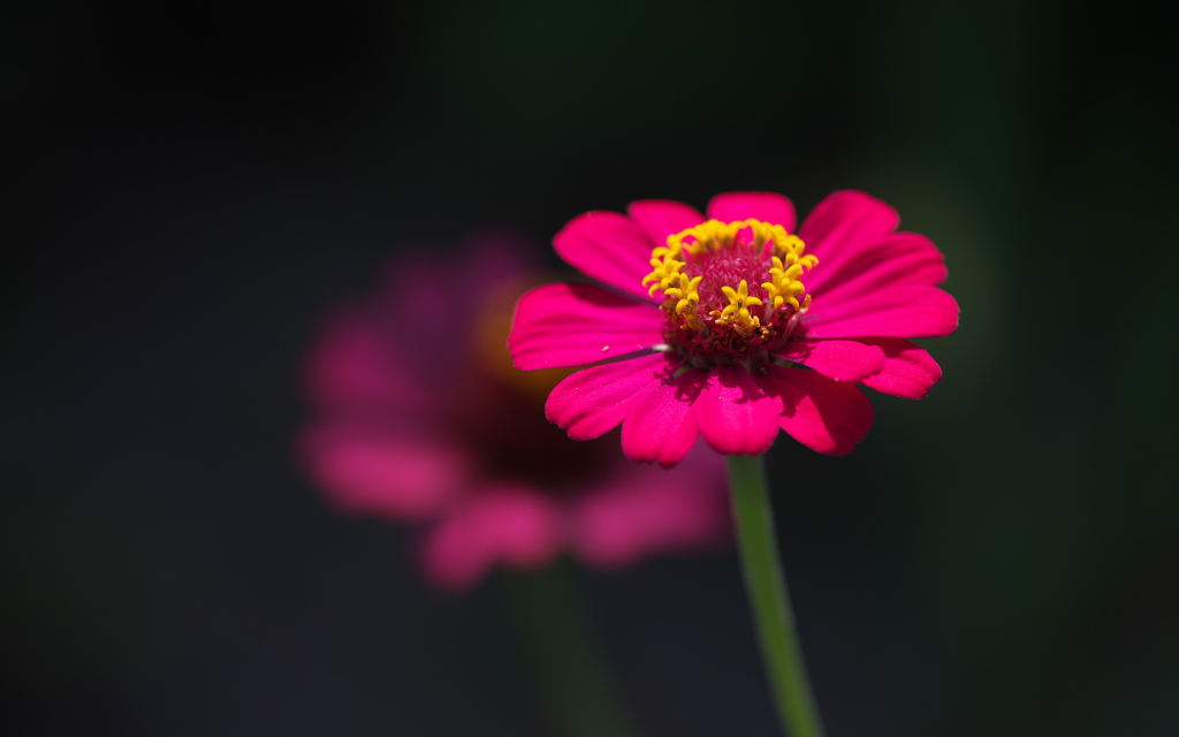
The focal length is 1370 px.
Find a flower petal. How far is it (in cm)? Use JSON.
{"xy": [579, 327], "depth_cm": 17.9}
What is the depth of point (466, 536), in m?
0.262
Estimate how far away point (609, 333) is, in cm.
18.0
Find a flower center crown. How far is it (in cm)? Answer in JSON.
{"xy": [730, 288], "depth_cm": 17.6}
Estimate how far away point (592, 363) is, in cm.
17.7
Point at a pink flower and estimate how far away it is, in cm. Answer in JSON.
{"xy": [735, 323], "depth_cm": 17.4}
